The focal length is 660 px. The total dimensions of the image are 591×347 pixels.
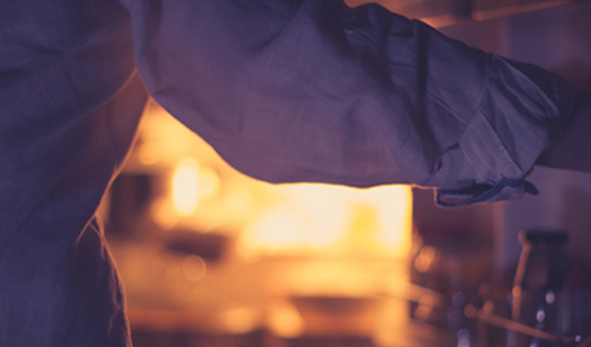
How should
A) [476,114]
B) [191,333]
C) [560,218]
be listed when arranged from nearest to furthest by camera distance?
[476,114]
[560,218]
[191,333]

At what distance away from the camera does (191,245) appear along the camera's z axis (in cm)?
210

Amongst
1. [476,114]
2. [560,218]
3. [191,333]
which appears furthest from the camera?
[191,333]

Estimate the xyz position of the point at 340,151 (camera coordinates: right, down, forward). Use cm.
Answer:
(4, -2, 52)

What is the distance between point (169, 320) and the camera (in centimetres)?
211

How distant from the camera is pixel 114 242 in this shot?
229cm

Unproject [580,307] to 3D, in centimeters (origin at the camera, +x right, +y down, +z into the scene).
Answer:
(35, 16, 78)

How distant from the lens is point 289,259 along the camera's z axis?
2.23 metres

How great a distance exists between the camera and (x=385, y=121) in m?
0.50

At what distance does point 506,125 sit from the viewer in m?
0.51

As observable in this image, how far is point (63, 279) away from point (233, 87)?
0.66 feet

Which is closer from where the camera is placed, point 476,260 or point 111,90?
point 111,90

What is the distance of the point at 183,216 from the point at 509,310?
5.07 feet

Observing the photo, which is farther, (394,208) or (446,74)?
(394,208)

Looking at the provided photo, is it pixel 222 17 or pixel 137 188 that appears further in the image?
pixel 137 188

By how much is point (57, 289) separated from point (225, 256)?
5.25 feet

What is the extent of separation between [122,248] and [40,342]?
1848 millimetres

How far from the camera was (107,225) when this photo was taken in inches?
88.7

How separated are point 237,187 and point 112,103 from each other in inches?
65.3

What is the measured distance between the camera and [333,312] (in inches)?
78.7

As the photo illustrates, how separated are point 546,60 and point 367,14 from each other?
0.57 metres

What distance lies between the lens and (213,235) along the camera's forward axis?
2125 millimetres

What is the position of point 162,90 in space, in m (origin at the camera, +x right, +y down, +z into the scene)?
(-0.11, -0.07, 0.56)
